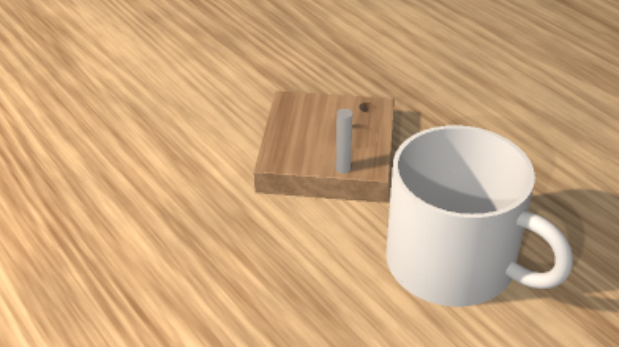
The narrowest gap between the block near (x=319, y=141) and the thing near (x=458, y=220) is 0.9 in.
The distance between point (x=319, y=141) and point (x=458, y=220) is 6.7 in.
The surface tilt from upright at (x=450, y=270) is 0 degrees.
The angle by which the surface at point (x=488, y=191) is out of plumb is 0 degrees.
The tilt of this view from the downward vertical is 49 degrees.
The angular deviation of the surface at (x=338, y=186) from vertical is 1 degree.
